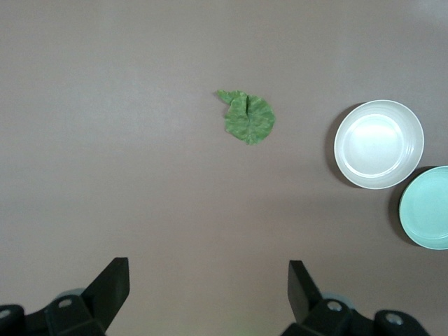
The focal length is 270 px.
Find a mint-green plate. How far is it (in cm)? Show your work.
Location: (423, 203)
Edge pixels: (423, 173), (423, 246)
Apparent size = 246 − 173 = 73 px
Actual size ≈ 17.4 cm
Distance = focal length × actual size / apparent size = 270 × 17.4 / 73 = 64.4 cm
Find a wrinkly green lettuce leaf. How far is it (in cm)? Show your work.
Location: (249, 118)
Edge pixels: (243, 92), (255, 143)
Apparent size = √((255 − 243)² + (143 − 92)²) = 52 px
Actual size ≈ 11.8 cm
Distance = focal length × actual size / apparent size = 270 × 11.8 / 52 = 61.3 cm
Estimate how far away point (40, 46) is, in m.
0.601
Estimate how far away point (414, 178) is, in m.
0.629
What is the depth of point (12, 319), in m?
0.096
